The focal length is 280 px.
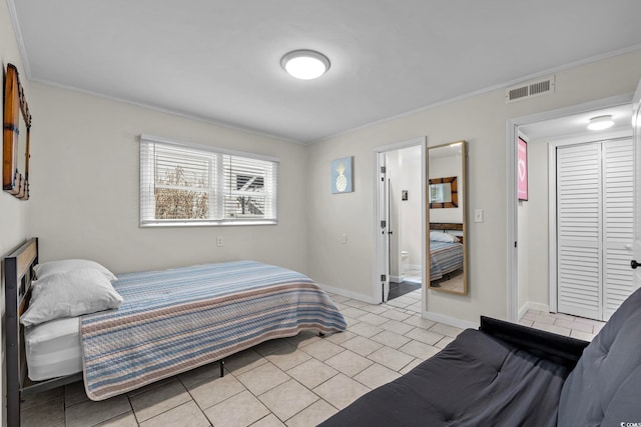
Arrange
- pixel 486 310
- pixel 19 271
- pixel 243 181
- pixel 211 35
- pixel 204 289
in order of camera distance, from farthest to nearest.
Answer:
1. pixel 243 181
2. pixel 486 310
3. pixel 204 289
4. pixel 211 35
5. pixel 19 271

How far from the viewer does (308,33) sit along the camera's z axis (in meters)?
2.02

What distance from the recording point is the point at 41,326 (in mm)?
1668

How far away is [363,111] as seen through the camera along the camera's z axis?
11.5 ft

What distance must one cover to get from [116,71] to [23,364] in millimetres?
2335

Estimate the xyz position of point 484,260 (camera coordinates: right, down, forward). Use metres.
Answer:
(1.70, 0.49, 2.94)

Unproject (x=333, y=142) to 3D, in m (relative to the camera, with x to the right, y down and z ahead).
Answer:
(0.20, -1.13, 4.50)

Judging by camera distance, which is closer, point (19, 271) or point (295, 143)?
point (19, 271)

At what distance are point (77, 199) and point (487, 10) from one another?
3.78 meters

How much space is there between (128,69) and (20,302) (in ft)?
6.41

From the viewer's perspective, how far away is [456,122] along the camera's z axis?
3.13 meters

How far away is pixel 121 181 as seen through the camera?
3.07 meters

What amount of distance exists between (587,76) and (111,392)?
4.18 metres

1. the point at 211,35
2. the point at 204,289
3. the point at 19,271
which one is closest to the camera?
the point at 19,271

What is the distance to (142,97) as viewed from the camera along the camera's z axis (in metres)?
3.03

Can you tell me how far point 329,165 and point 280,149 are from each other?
32.2 inches

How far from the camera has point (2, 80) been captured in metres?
1.59

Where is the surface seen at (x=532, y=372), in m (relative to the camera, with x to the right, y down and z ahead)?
(0.99, 0.74, 1.32)

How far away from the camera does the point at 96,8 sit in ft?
5.79

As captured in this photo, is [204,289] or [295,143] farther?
[295,143]

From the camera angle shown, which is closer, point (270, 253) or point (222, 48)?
point (222, 48)

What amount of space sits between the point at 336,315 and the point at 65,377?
6.86 feet

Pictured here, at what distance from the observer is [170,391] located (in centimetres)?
202
